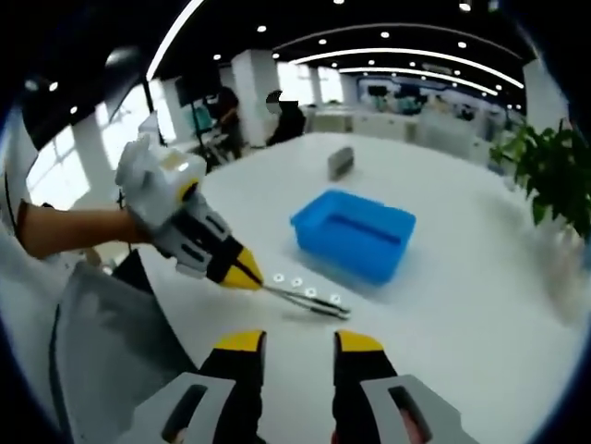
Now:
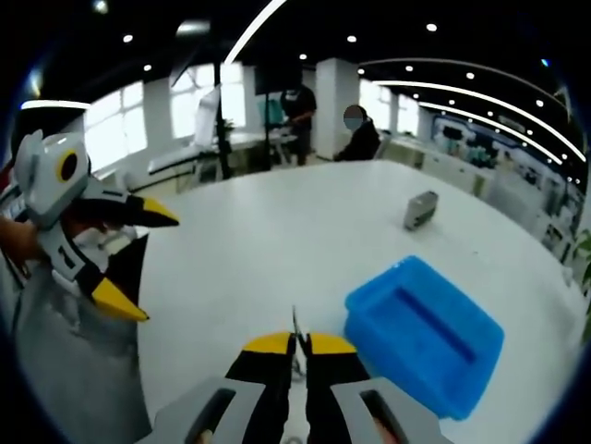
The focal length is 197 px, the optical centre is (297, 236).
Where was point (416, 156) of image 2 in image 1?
[345, 121]
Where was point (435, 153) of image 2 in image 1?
[363, 113]
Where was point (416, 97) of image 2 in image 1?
[334, 66]
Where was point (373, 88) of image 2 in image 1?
[291, 68]
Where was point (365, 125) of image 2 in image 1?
[287, 106]
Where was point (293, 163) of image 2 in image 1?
[230, 159]
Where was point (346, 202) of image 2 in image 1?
[282, 174]
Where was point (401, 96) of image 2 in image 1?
[320, 68]
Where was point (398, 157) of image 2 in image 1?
[328, 127]
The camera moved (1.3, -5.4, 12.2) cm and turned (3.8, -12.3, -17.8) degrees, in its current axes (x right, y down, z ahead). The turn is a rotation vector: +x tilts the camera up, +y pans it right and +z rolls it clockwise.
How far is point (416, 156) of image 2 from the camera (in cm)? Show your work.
Match in image 1: (345, 121)
Lens distortion: too large to triangulate
Depth ≈ 283.8 cm
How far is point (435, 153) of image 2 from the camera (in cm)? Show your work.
Match in image 1: (363, 113)
Lens distortion: too large to triangulate
Depth ≈ 186.5 cm
